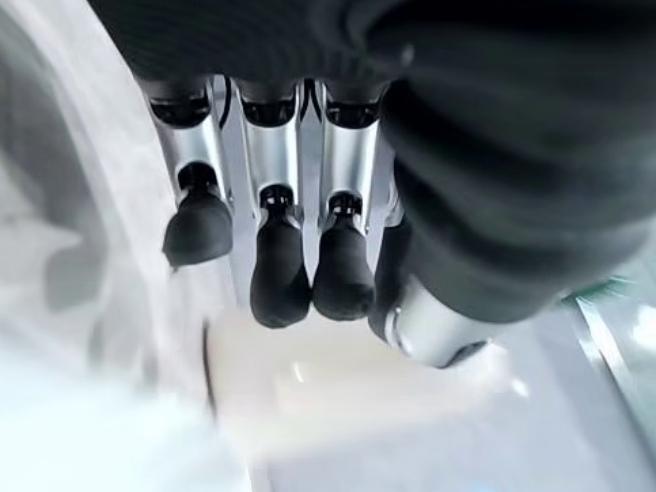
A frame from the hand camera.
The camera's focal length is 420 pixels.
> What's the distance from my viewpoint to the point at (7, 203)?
9.7 centimeters or so.
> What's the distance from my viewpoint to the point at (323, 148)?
13.3 centimeters or so.
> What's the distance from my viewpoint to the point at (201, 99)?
11.5 centimeters or so.
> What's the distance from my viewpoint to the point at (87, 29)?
16.5 centimeters or so.
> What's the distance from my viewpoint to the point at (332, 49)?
7.1 centimeters or so.
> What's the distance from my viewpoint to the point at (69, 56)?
14.5 centimeters or so.
